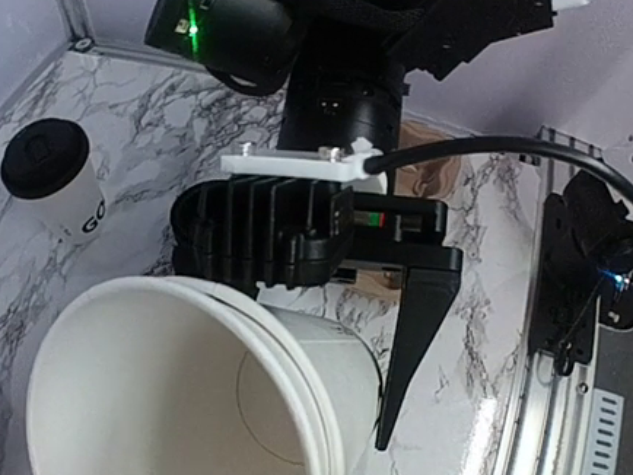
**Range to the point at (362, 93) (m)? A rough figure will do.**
0.21 meters.

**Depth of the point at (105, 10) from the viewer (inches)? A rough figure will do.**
27 inches.

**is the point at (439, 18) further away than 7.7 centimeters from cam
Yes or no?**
Yes.

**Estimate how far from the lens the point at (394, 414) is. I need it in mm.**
185 millimeters.

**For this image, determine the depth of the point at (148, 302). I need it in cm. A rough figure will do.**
11 centimeters.

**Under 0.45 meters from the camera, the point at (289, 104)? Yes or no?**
Yes.

